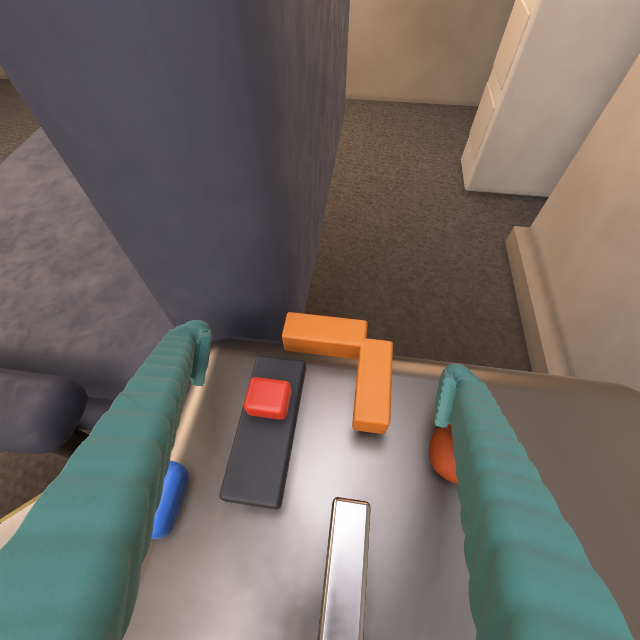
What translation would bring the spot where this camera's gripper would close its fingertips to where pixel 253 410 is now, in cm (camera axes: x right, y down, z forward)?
(-5.8, 3.4, -0.8)

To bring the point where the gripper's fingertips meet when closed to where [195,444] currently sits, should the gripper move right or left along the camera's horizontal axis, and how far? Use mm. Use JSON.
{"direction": "left", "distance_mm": 117}

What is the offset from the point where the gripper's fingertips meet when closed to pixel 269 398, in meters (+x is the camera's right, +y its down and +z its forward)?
(-0.045, 0.024, -0.006)

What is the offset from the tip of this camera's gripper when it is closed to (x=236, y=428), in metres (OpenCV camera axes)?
(-0.081, 0.060, 0.029)

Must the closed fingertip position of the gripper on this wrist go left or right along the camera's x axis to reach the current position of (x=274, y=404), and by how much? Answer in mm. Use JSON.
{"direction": "left", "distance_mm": 41}

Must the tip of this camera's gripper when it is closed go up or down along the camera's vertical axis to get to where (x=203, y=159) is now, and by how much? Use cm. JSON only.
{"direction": "up", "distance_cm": 16.9}

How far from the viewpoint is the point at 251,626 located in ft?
0.83

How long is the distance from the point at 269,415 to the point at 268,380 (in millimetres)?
29

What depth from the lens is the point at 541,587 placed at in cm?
7.3

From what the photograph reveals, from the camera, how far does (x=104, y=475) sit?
0.09 meters

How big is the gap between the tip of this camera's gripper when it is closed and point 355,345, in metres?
0.04

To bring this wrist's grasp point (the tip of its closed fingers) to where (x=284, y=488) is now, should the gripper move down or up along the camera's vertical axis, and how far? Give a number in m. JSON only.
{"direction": "down", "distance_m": 0.096}

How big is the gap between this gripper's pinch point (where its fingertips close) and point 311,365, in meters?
0.07

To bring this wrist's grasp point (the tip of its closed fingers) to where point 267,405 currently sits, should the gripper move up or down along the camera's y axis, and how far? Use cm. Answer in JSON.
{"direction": "down", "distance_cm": 2.9}

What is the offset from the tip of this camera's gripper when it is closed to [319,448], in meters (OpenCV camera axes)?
(-0.004, 0.075, 0.019)

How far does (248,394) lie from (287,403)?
34 millimetres

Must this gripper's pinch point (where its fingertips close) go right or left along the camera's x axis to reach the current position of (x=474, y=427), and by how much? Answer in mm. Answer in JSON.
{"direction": "right", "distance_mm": 71}

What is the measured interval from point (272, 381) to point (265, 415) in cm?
2.9

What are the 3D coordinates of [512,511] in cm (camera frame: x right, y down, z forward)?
(5.4, 5.4, 9.9)

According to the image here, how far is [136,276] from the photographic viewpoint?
0.76 meters
